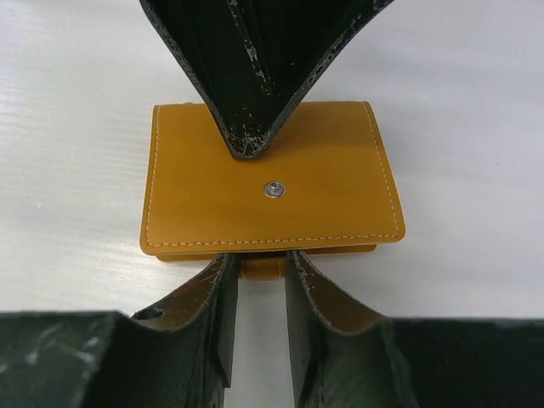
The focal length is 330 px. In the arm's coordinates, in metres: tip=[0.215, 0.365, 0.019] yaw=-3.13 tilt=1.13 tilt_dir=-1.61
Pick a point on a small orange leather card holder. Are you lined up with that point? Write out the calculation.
Small orange leather card holder: at (208, 207)
Spot straight below the gripper: (263, 251)
Error right in the picture ≈ -0.024 m
Error up in the picture ≈ 0.015 m
Picture right, in the arm's axes = (cos(yaw), sin(yaw)) = (cos(-3.13), sin(-3.13)) = (-1.000, -0.012)
Picture up, in the arm's axes = (-sin(yaw), cos(yaw)) = (0.012, -1.000)
Move = error right × picture right + error up × picture up = -0.024 × (-1.000, -0.012) + 0.015 × (0.012, -1.000) = (0.024, -0.015) m
New position = tip + move = (0.215, 0.365) + (0.024, -0.015) = (0.239, 0.350) m
Length of the move = √(0.024² + (-0.015)²) = 0.028 m
Lined up (within 0.02 m)? 0.028 ≥ 0.02, so no
